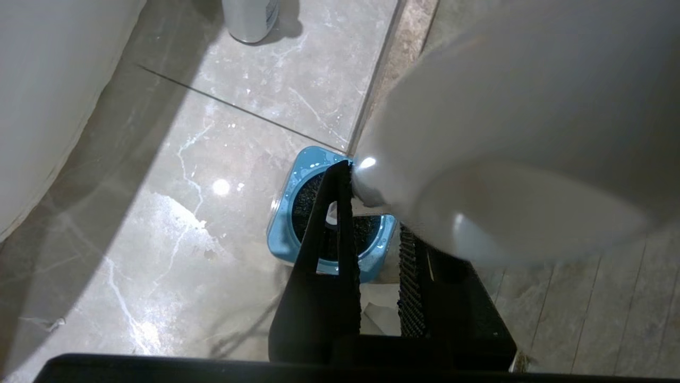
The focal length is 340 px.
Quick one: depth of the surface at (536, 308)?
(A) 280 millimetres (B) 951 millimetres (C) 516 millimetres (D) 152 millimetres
(C)
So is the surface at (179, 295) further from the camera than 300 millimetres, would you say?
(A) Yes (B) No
(A)
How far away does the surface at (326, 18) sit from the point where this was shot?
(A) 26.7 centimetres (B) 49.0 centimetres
(B)
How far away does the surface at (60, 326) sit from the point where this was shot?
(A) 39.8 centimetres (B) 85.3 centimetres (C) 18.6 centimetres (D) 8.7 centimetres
(A)
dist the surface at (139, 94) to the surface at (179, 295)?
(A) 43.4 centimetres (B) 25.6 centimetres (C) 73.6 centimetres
(B)
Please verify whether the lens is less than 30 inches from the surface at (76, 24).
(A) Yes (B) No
(A)
